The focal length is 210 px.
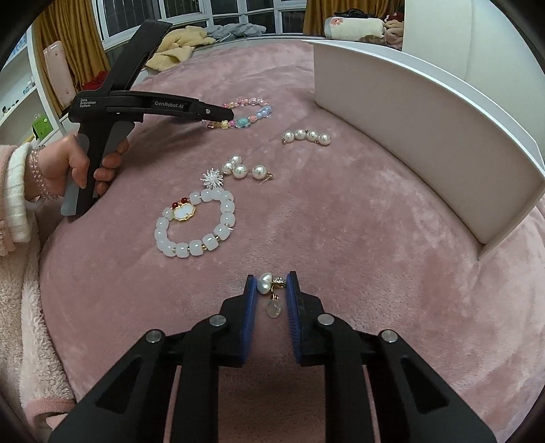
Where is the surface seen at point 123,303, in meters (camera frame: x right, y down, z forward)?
(-0.105, 0.054, 0.113)

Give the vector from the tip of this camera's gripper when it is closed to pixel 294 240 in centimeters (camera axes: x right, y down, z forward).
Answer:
(1.3, -2.7, 0.5)

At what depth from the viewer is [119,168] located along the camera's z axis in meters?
0.187

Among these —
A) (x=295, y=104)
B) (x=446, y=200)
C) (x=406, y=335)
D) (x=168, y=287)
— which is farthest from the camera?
(x=295, y=104)

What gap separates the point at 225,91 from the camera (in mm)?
260

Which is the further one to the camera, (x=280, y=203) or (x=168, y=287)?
(x=280, y=203)

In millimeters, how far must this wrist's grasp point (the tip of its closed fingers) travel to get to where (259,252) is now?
22

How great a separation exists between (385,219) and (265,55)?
1.541ft

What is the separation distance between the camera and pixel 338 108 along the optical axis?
0.221 meters

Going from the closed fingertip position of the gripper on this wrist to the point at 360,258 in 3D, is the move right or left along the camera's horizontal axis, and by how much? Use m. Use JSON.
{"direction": "right", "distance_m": 0.054}

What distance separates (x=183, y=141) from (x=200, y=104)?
49 mm

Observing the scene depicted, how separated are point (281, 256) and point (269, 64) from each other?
1.483 ft

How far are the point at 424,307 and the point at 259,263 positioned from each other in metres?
0.111

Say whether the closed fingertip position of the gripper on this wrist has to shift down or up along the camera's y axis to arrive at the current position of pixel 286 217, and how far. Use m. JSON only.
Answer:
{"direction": "up", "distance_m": 0.043}

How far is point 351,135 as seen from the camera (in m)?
0.200

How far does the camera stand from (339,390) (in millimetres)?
41

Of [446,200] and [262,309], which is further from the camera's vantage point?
[446,200]

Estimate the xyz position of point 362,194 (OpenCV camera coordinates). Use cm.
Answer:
(7.0, -2.5, 15.0)

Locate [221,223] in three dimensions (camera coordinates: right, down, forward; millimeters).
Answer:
(-35, -2, 144)

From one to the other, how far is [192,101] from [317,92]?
17.3 centimetres

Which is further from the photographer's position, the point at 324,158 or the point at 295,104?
the point at 295,104

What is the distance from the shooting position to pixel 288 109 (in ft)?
0.772

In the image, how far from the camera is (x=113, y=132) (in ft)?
0.460

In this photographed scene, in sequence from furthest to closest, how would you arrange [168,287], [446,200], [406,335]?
[446,200], [168,287], [406,335]

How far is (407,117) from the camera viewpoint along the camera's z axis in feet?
0.459

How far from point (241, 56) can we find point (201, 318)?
491mm

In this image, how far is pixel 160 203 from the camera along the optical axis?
15.9 cm
